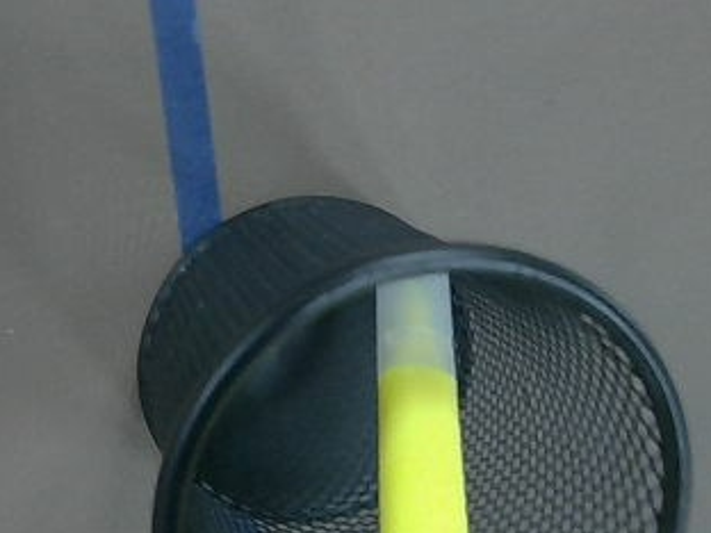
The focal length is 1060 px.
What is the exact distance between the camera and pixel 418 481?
6.58 inches

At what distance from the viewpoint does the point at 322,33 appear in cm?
23.9

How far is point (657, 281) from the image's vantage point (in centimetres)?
27.2

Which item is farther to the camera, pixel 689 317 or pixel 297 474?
pixel 689 317

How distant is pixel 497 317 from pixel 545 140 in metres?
0.054

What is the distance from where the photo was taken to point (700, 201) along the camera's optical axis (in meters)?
0.271

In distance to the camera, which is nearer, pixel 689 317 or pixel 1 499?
pixel 1 499

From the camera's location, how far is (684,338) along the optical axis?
0.277 meters

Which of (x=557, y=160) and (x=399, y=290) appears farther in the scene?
(x=557, y=160)

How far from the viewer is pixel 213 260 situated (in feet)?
0.751

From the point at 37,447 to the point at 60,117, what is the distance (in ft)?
0.247

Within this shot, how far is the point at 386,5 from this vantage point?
0.242 meters

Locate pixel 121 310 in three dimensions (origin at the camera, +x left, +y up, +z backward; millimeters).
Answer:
(53, -10, -240)

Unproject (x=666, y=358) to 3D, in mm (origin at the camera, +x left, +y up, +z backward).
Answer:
(-82, -24, -278)

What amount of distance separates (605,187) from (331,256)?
9.8 cm

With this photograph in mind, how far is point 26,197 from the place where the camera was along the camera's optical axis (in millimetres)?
231

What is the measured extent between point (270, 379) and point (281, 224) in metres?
0.038

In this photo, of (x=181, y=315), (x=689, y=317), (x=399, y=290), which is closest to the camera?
(x=399, y=290)

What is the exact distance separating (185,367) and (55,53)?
0.075 m

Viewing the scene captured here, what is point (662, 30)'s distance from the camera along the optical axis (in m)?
0.259

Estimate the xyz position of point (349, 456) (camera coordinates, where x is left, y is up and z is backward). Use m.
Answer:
(0.001, -0.045, -0.249)

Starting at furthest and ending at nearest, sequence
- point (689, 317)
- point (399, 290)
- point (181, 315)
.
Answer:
1. point (689, 317)
2. point (181, 315)
3. point (399, 290)

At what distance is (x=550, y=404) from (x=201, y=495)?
3.25 inches
